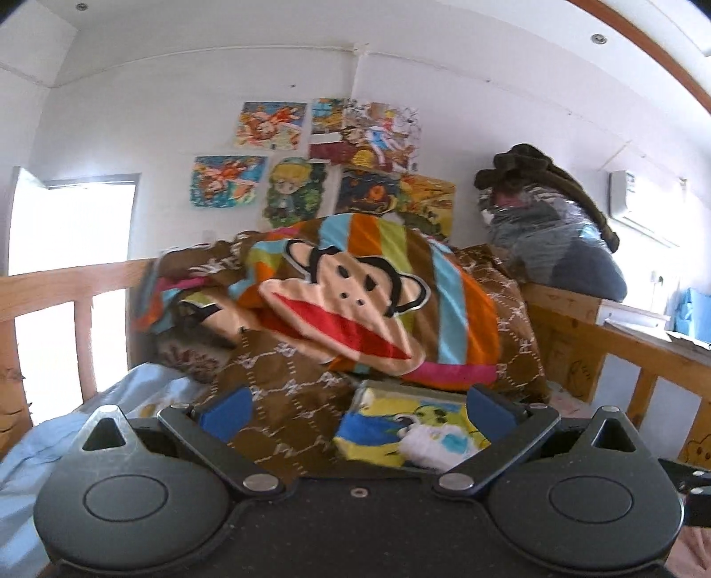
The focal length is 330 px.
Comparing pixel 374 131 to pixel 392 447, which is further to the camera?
pixel 374 131

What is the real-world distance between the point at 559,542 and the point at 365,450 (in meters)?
0.47

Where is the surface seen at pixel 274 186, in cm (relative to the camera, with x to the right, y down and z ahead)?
(-40.4, -57.3, 147.6)

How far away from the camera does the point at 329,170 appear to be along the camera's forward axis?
1472 millimetres

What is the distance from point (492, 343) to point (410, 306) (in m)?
0.20

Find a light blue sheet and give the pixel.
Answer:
(53, 440)

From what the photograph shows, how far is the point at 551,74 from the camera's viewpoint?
4.439 feet

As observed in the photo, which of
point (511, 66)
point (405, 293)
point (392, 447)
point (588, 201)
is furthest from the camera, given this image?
point (511, 66)

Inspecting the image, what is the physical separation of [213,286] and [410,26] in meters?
1.81

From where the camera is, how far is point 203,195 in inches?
57.82

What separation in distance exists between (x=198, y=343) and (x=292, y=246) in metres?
0.30

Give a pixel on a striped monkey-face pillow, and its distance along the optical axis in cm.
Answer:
(356, 307), 68.1 cm

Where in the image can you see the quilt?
(285, 391)

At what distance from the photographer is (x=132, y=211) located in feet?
4.95

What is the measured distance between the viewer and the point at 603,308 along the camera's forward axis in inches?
29.32

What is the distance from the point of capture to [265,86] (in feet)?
4.86

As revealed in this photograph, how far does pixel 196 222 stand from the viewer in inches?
59.42

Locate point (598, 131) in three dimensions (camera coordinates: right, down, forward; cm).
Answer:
(143.3, -105.2, 140.1)

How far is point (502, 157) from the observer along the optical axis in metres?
1.24

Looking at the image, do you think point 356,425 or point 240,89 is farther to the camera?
point 240,89
